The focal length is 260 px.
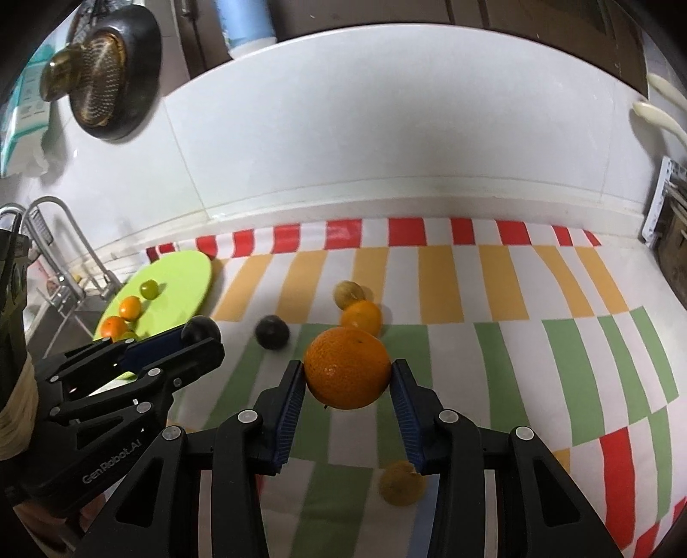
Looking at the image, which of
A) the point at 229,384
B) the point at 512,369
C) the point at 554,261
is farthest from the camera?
the point at 554,261

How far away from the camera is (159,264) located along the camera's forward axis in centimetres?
33.2

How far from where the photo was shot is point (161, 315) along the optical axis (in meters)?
0.267

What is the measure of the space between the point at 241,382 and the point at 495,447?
0.188 metres

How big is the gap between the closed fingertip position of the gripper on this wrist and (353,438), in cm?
6.1

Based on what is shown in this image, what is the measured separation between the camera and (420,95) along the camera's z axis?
0.677 ft

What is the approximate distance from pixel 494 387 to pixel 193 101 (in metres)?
0.420

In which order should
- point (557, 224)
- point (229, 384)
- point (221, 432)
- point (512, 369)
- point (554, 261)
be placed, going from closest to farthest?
point (221, 432), point (512, 369), point (229, 384), point (554, 261), point (557, 224)

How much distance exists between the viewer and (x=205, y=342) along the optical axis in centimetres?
12.9

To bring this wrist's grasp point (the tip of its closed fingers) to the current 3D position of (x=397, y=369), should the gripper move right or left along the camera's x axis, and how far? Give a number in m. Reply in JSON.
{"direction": "right", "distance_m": 0.020}

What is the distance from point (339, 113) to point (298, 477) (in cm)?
32.2

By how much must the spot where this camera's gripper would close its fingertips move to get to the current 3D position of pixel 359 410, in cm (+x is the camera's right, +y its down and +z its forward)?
(0.7, 4.1, 3.8)

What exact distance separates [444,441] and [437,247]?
0.236 metres

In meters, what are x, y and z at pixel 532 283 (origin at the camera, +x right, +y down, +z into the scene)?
(0.183, -0.012, 0.215)

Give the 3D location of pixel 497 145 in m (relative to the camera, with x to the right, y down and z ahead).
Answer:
(0.169, -0.169, 0.229)

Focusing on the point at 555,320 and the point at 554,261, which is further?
the point at 554,261

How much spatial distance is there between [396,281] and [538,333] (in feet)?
0.460

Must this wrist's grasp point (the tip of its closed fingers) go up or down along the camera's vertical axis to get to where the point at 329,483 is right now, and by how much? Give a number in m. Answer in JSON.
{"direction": "down", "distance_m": 0.079}

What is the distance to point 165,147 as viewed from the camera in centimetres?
25.7

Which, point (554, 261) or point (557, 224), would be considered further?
point (557, 224)

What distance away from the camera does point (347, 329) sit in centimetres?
12.1

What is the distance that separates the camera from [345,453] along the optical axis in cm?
14.7

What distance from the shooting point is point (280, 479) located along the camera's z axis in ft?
0.450

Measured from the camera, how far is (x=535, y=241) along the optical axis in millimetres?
252

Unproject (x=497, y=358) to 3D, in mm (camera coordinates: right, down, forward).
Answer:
(113, 48, 173)

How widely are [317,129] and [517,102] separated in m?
0.227

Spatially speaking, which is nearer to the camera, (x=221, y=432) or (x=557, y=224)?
(x=221, y=432)
